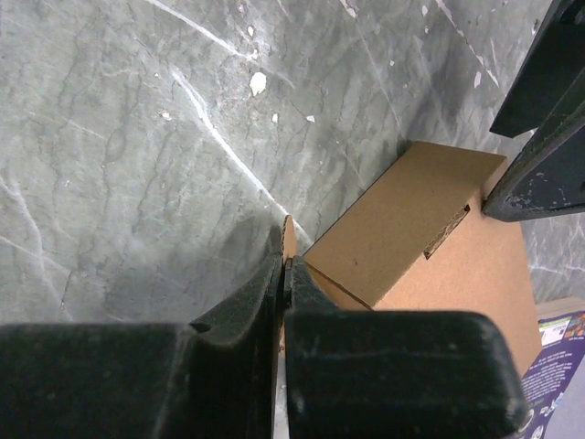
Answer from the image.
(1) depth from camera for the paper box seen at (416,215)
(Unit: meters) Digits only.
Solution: 0.158
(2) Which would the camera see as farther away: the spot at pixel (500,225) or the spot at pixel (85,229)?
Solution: spot at pixel (500,225)
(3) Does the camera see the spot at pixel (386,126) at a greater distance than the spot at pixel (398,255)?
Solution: yes
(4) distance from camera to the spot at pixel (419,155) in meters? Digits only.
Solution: 0.185
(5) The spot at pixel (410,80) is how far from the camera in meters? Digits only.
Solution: 0.182
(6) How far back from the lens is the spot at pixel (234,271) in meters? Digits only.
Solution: 0.160
